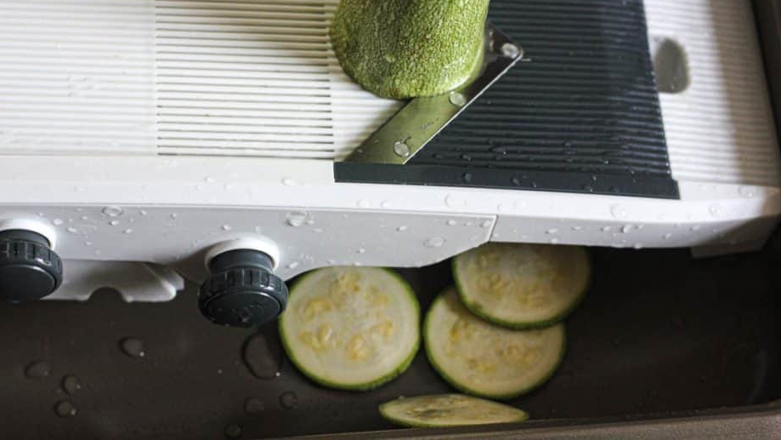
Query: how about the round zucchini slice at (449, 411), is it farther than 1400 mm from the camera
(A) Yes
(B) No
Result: B
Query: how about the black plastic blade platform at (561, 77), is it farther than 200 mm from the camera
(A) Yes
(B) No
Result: A
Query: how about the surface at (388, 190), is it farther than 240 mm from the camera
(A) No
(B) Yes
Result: B
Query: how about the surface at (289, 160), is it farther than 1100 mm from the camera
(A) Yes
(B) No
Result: B
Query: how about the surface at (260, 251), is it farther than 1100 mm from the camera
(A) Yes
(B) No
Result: B
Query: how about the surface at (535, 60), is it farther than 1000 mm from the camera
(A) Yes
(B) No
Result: B
